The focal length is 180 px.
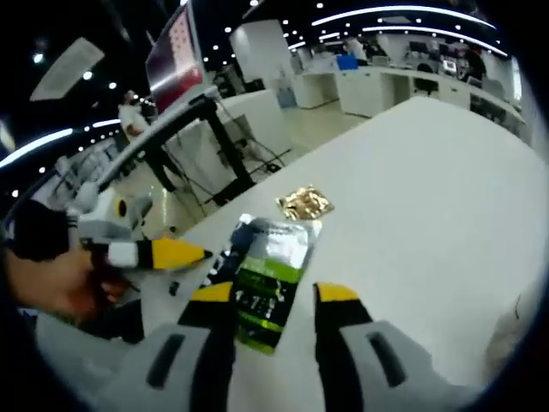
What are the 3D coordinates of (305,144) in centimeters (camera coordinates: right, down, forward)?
(35.9, -70.0, 199.1)

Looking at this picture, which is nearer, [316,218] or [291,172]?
[316,218]

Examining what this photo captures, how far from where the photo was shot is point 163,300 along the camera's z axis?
0.189 meters

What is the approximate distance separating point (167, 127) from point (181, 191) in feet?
7.019

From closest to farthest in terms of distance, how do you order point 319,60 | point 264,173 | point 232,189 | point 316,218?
point 316,218, point 232,189, point 264,173, point 319,60

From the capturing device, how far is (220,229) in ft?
0.860

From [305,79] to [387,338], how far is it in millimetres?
3497

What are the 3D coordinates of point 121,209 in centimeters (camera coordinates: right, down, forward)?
(-19.6, 0.5, 16.8)

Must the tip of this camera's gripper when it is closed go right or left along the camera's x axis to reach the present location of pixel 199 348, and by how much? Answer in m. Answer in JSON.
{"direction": "left", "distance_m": 0.038}

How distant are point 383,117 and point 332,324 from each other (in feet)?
1.728

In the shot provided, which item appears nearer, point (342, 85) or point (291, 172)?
point (291, 172)

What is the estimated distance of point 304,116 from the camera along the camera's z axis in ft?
9.214

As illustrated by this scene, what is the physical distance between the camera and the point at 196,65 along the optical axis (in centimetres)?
22.7

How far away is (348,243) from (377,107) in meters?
2.483

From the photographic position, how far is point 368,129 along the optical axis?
14.14 inches

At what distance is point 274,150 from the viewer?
1920 mm

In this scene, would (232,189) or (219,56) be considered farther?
(219,56)

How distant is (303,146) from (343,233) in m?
1.933

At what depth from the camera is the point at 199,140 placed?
53.82 inches

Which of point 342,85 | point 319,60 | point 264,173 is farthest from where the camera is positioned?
point 319,60

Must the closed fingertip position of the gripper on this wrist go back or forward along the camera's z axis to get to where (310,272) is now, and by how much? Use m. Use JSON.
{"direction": "forward", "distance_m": 0.043}

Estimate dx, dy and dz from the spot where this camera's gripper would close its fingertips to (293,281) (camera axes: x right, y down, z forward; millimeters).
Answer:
(8, 21, 40)

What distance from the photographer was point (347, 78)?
6.191 feet

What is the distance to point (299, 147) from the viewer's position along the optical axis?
198.9 cm

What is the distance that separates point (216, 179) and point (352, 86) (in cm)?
216.8

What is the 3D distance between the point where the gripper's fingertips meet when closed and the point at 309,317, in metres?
0.050

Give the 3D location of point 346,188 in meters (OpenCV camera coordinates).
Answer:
(0.102, -0.023, 0.242)
